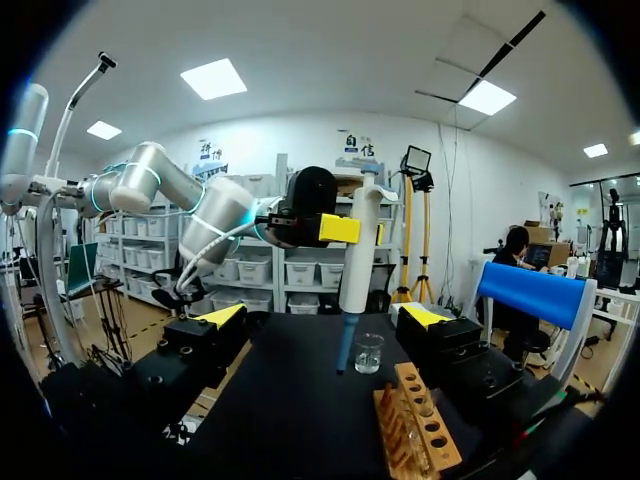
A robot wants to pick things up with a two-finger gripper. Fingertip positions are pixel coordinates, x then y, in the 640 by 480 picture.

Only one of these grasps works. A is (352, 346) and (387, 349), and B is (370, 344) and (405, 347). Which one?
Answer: A

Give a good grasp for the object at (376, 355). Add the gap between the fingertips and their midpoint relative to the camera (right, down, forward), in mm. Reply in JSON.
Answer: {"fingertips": [[351, 350], [386, 353]], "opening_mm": 83, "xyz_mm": [103, 274, 425]}

